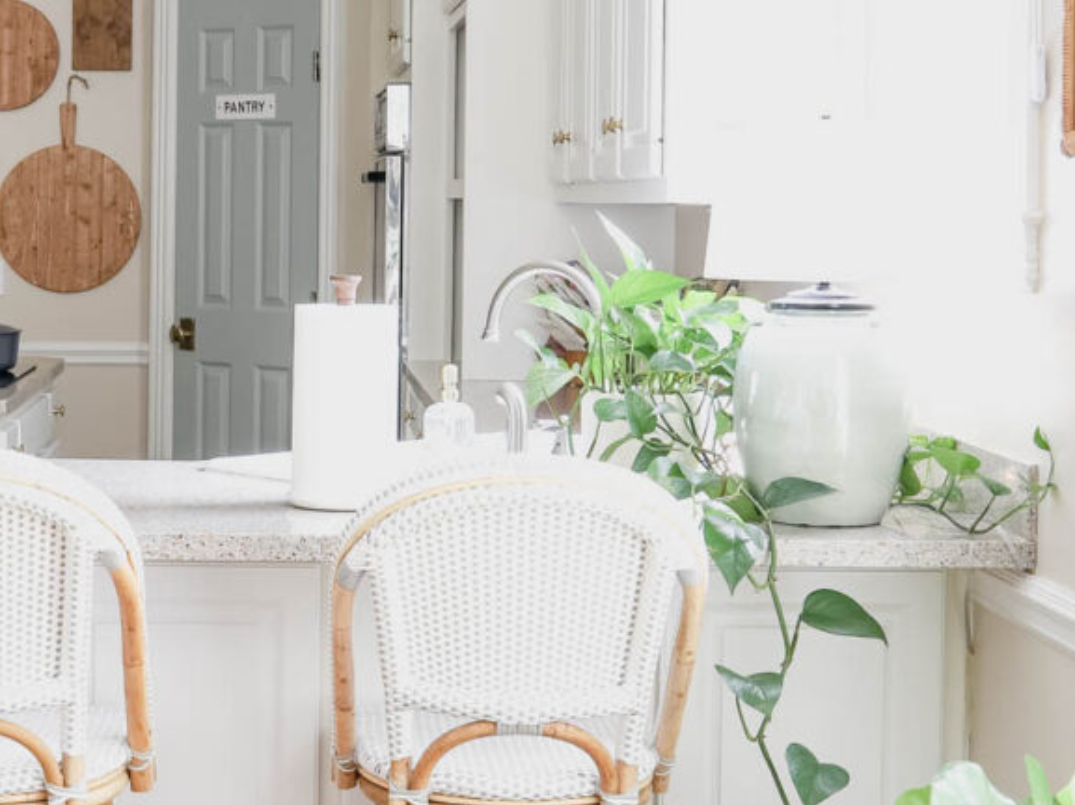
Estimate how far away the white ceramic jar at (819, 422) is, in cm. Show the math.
Opposite edges: (819, 286), (819, 528)
Real size ≈ 31.3 cm
Size in pixels = 528 - 286 = 242 px
Focal length ≈ 2170 px
Distance from the camera = focal length · real size / size in pixels = 2170 · 31.3 / 242 = 280.7 cm
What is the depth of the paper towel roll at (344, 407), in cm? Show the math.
Opposite edges: (346, 304), (344, 512)
Real size ≈ 27.2 cm
Size in pixels = √((346 - 344)² + (512 - 304)²) = 208 px
Distance from the camera = focal length · real size / size in pixels = 2170 · 27.2 / 208 = 283.8 cm
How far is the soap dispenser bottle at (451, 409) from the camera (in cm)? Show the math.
Opposite edges: (449, 362), (448, 446)
Real size ≈ 11.2 cm
Size in pixels = √((449 - 448)² + (446 - 362)²) = 84 px
Distance from the camera = focal length · real size / size in pixels = 2170 · 11.2 / 84 = 289.3 cm
